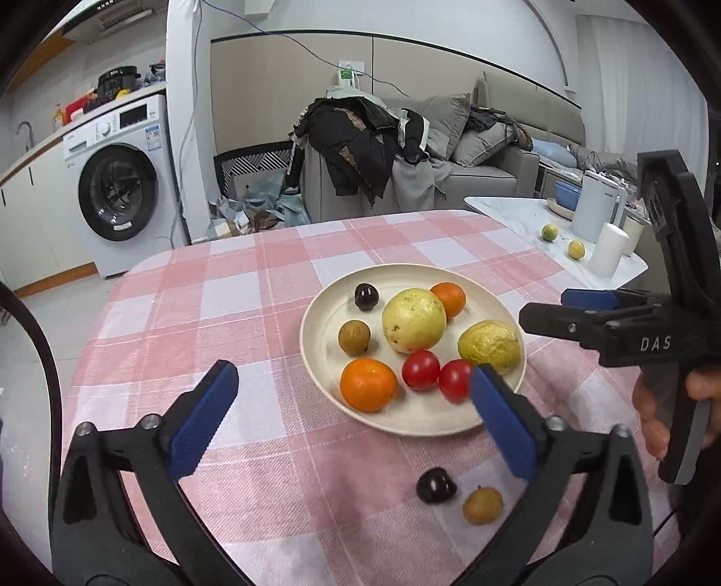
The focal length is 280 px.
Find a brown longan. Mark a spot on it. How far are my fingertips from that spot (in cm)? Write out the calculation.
Where the fingertips would meet: at (352, 355), depth ~ 13.1 cm
Brown longan: at (355, 337), depth ~ 22.0 cm
Forward = object depth - fingertip depth = 22.0 - 13.1 = 8.9 cm
Right of the fingertips ~ 0.2 cm
Down from the fingertips ~ 0.9 cm
Total distance = sqrt(forward**2 + right**2 + down**2) = sqrt(8.9**2 + 0.2**2 + 0.9**2) = 8.9 cm
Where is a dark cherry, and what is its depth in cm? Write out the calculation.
Pixel: (366, 296)
Opposite edges: (366, 283), (366, 311)
Size in pixels = 311 - 283 = 28 px
True size ~ 2.7 cm
Distance = focal length * true size / size in pixels = 280 * 2.7 / 28 = 27.0 cm
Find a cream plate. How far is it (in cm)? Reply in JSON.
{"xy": [316, 343], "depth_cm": 22.9}
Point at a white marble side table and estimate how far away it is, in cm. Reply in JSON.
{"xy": [509, 217], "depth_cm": 76.1}
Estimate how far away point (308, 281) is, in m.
0.325
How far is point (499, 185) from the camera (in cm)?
129.2
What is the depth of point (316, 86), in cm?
139.2
